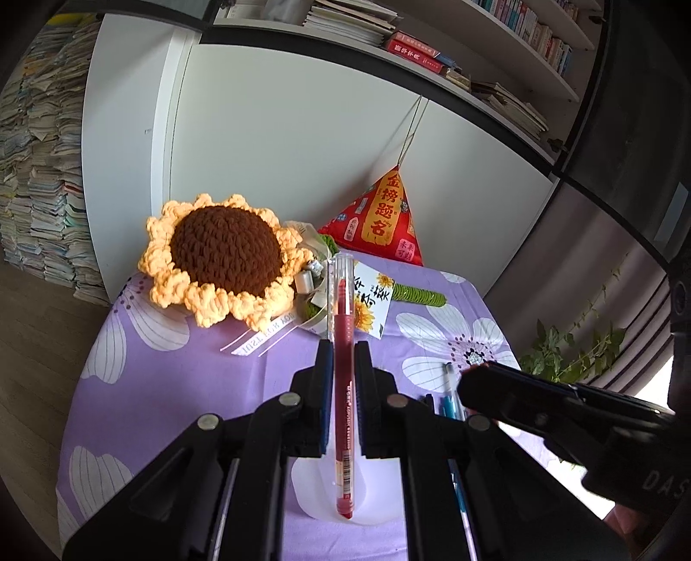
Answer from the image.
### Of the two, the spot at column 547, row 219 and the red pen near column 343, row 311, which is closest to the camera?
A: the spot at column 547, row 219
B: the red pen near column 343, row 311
B

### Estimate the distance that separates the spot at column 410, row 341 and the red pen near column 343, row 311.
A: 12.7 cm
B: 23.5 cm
B

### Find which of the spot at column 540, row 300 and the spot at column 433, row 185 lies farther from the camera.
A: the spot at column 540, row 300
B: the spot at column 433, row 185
A

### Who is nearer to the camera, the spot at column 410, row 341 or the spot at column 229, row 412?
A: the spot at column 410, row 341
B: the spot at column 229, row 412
B

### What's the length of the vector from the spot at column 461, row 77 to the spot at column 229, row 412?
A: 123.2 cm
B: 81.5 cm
B

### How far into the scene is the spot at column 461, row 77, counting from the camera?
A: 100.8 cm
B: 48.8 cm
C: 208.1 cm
B

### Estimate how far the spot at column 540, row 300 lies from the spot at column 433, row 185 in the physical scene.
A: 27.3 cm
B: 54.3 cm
B

